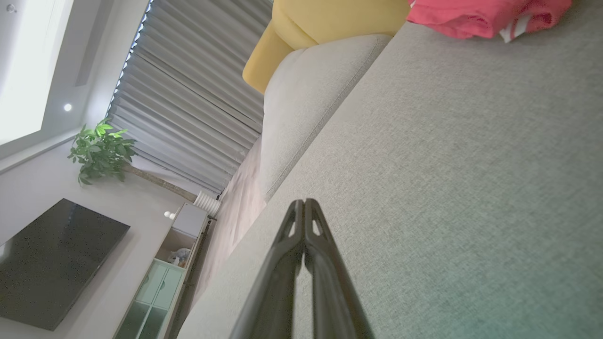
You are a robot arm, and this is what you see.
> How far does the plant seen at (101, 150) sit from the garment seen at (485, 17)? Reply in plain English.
Straight-line distance, the garment seen at (485, 17) to the plant seen at (101, 150): 11.9 ft.
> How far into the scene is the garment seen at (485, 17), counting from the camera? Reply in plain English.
From the viewpoint of this photo, the garment seen at (485, 17) is 0.5 ft away.
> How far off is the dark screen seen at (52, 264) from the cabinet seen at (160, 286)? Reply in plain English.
As the crow flies, the cabinet seen at (160, 286) to the dark screen seen at (52, 264) is 2.9 ft.
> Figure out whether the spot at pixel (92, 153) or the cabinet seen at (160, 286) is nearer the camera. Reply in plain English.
Between the cabinet seen at (160, 286) and the spot at pixel (92, 153), the lens is nearest to the cabinet seen at (160, 286).
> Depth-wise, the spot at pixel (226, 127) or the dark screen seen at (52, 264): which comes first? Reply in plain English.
Of the spot at pixel (226, 127) and the dark screen seen at (52, 264), the lower depth value goes to the dark screen seen at (52, 264).
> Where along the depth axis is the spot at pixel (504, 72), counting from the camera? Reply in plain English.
The camera sees the spot at pixel (504, 72) at a depth of 0.5 ft.
